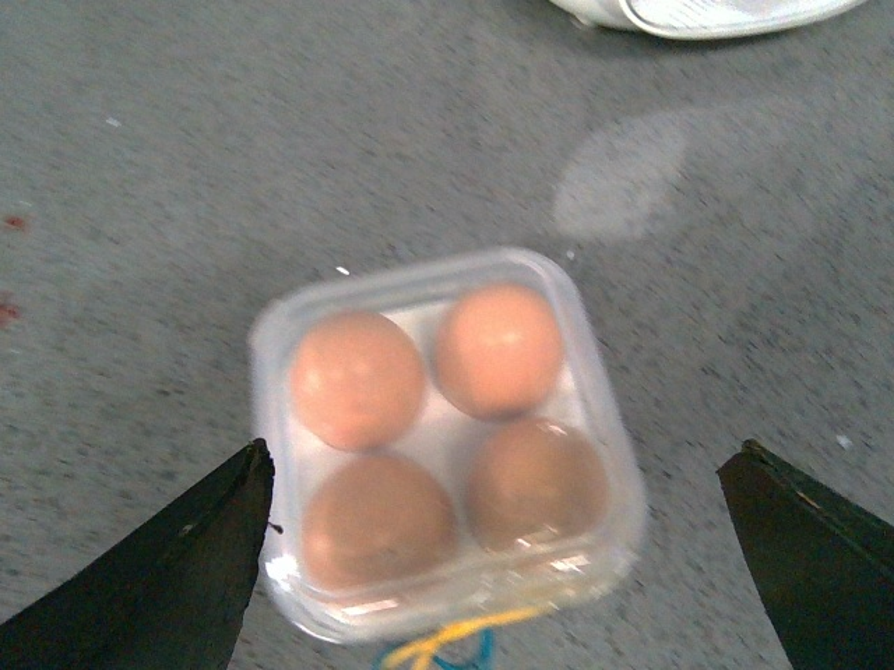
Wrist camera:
- How far to the side of the end effector does the egg at (358, 370) lie, in metres?
= 0.032 to the left
- How much approach distance remains between the fingertips and the egg at (358, 370), in metres? Number only.
= 0.050
